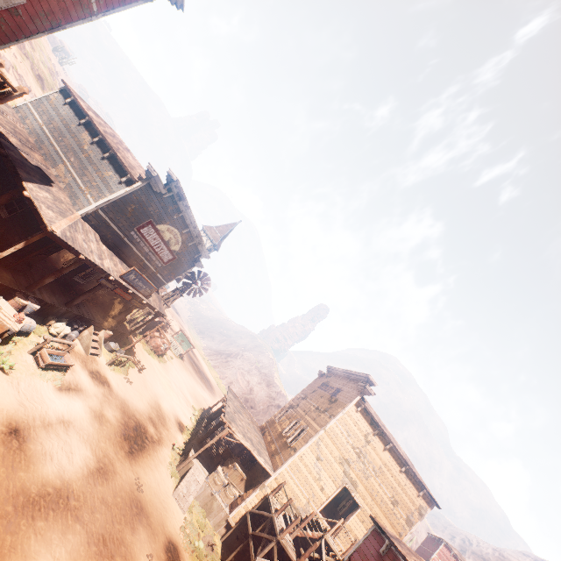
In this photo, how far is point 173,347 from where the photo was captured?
124 feet

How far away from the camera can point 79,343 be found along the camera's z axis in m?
15.1

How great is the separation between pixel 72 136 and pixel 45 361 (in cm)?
1087

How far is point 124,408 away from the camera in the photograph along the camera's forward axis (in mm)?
15078

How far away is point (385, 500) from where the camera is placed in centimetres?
1733

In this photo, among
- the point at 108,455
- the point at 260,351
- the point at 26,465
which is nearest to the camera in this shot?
the point at 26,465

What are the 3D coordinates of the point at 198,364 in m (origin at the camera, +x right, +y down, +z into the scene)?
(-14.13, 14.44, 48.38)

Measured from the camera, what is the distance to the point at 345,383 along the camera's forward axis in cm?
2192

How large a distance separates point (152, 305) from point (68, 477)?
10568mm

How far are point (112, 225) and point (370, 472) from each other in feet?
67.9

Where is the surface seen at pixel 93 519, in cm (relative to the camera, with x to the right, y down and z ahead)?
(-588, 751, 882)

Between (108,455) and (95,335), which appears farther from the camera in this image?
(95,335)

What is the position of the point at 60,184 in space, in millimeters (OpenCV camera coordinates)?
(-10180, -4432, 12953)

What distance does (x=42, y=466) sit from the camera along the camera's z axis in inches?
330

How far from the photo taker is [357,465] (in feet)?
57.5

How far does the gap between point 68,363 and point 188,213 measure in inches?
374

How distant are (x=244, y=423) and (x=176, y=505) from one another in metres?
7.44

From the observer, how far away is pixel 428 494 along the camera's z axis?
17.8 m

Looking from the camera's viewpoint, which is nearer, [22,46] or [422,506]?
[422,506]

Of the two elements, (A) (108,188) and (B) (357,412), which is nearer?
(A) (108,188)

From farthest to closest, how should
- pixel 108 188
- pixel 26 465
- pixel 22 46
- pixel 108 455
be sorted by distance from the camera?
pixel 22 46, pixel 108 188, pixel 108 455, pixel 26 465

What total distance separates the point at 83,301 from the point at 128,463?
918 centimetres

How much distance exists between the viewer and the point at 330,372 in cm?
2691
